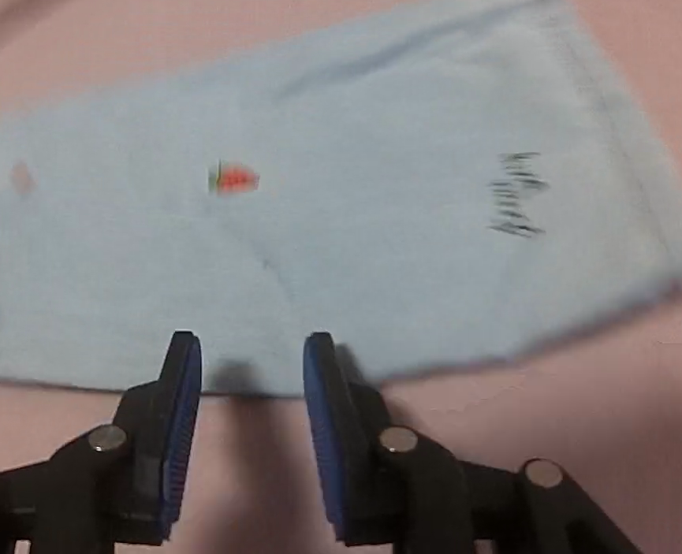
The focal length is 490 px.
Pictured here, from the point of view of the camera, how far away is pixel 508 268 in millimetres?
127

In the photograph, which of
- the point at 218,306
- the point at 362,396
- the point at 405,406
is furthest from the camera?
the point at 218,306

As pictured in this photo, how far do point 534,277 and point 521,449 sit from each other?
0.045 meters

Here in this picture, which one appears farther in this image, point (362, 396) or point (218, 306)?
point (218, 306)

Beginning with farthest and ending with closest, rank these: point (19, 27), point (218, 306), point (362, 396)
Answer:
point (19, 27) → point (218, 306) → point (362, 396)

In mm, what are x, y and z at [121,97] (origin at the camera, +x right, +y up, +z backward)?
(-122, 101, -240)

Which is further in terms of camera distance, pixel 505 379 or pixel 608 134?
pixel 608 134

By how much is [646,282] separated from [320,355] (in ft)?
0.291

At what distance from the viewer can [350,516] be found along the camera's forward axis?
6.8 cm

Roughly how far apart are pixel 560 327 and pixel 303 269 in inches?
3.03

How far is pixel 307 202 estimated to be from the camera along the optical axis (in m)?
0.160

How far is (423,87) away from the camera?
17.0 centimetres

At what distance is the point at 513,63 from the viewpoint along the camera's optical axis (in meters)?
0.162

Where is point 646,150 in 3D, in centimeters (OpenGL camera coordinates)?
(10.0, 3.6, -12.9)

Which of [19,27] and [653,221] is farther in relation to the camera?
[19,27]

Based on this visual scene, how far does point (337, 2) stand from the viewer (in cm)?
22.5

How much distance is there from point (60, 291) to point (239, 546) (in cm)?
12.7

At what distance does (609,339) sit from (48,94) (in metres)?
0.360

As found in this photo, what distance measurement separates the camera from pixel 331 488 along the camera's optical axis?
0.251 feet

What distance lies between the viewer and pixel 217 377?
136 mm

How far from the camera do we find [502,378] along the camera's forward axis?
114 mm

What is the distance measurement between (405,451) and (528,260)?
7.0cm

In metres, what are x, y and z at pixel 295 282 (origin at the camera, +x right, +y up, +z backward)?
(-0.014, -0.002, -0.146)
